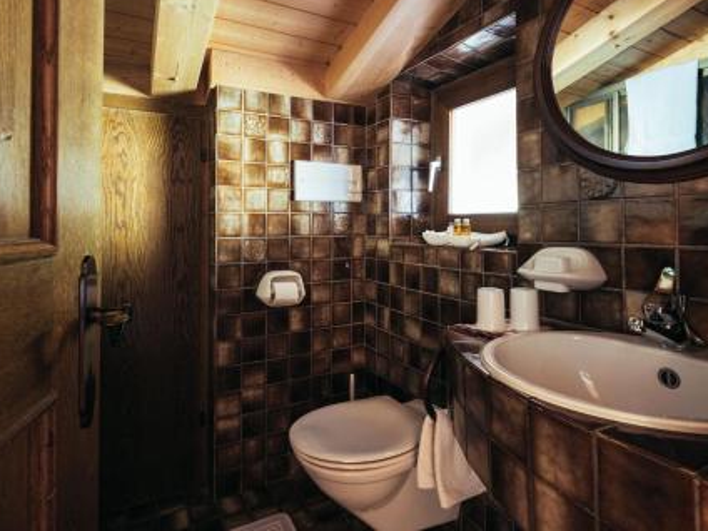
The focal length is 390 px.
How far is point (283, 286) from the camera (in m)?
1.844
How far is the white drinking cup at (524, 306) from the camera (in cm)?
111.7
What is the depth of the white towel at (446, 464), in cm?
123.5
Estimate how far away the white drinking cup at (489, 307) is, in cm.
118.0
